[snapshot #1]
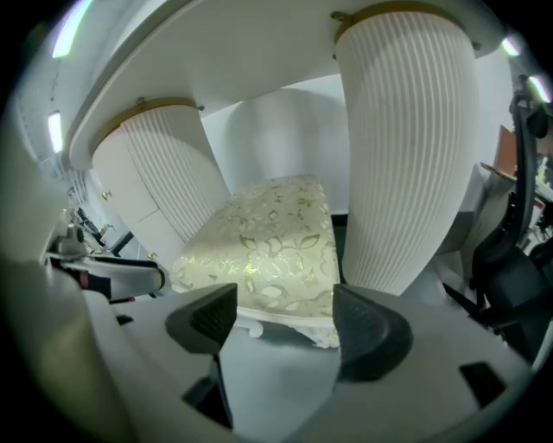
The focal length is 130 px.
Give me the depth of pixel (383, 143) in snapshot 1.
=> around 6.3 inches
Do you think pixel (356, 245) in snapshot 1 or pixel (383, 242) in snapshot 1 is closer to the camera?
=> pixel (383, 242) in snapshot 1
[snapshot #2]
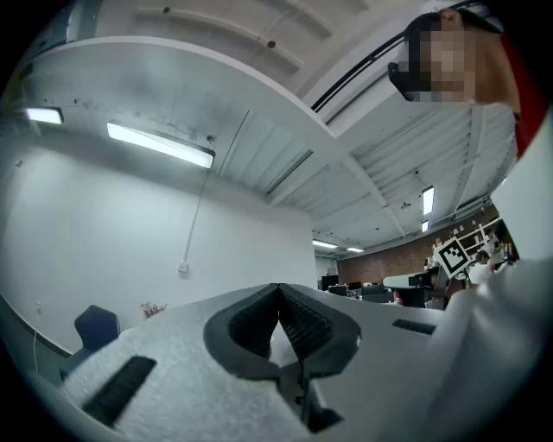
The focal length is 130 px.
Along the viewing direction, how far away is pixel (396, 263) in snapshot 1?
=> around 9.4 inches
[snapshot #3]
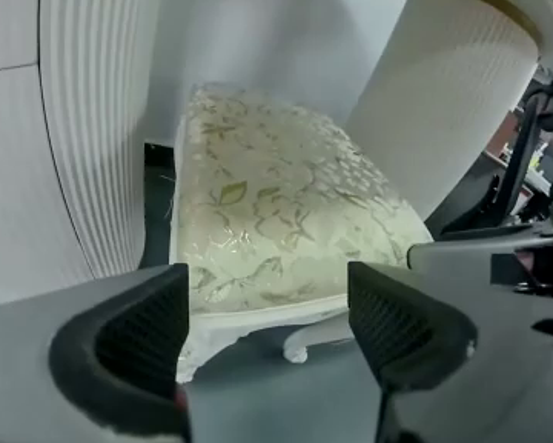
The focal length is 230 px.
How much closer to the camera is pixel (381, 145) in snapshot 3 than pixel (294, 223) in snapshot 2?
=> 75.2 inches
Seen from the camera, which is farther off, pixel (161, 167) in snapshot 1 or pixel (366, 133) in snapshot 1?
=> pixel (161, 167) in snapshot 1
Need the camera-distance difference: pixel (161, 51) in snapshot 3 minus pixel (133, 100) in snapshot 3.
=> around 8.8 inches
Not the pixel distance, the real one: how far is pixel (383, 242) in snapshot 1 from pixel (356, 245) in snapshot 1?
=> around 4.2 inches
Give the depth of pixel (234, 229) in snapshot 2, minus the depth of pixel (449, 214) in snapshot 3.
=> 22.0 inches
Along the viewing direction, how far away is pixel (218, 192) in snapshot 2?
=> around 65.8 inches
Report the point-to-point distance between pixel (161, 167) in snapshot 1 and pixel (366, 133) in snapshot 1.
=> around 17.5 inches
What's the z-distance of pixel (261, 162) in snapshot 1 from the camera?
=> around 25.2 inches
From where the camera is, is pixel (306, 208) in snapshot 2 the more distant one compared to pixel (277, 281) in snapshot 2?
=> yes
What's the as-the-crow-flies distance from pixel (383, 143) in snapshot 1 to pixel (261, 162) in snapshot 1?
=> around 22.6 inches
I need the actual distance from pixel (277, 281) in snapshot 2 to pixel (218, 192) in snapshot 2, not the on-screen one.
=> around 56.4 inches
